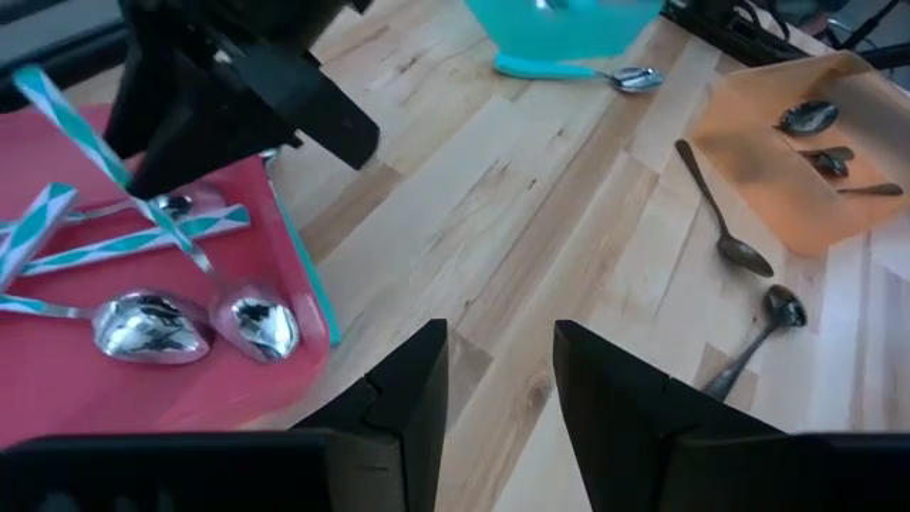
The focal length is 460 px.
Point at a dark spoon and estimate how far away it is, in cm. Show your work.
Location: (811, 118)
Endpoints: (779, 124), (837, 112)
Size in the image = sqrt((837 - 779)^2 + (124 - 112)^2) = 59 px
Physical size: about 6.9 cm
Distance = focal length * physical size / size in the image = 460 * 6.9 / 59 = 53.8 cm
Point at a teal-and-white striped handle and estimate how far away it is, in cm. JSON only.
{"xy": [39, 222], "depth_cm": 25.1}
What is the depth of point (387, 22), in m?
0.458
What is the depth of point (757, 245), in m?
0.426
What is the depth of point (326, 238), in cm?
31.8
